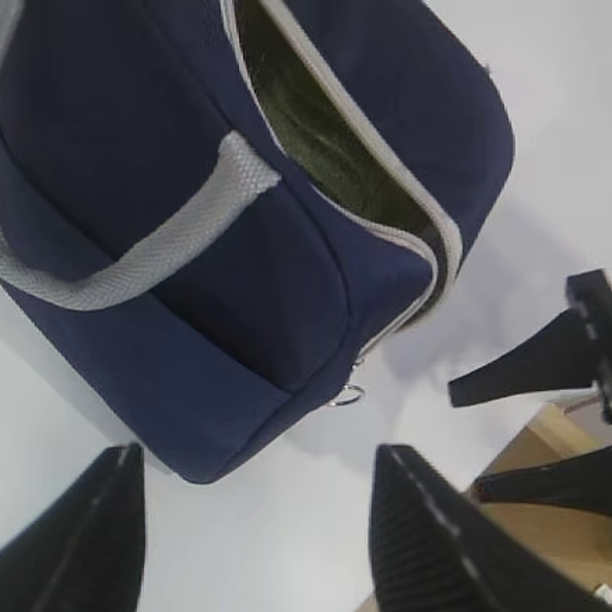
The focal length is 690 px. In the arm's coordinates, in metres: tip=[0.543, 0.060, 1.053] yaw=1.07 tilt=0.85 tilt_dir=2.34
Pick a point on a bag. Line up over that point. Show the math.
Bag: at (221, 280)
Going straight down, the gripper lands at: (83, 581)
Error right in the image: about 0.015 m
Error up in the image: about 0.085 m
Image right, in the arm's axes = (cos(yaw), sin(yaw)) = (cos(1.07), sin(1.07)) = (0.480, 0.877)
Image up, in the arm's axes = (-sin(yaw), cos(yaw)) = (-0.877, 0.480)
Move = error right * image right + error up * image up = 0.015 * (0.480, 0.877) + 0.085 * (-0.877, 0.480) = (-0.067, 0.054) m
Target = tip + move = (0.543, 0.060) + (-0.067, 0.054) = (0.476, 0.114) m
Distance to move = sqrt((-0.067)^2 + 0.054^2) = 0.086 m
Lined up before the move (within 0.02 m)? 0.086 >= 0.02, so no
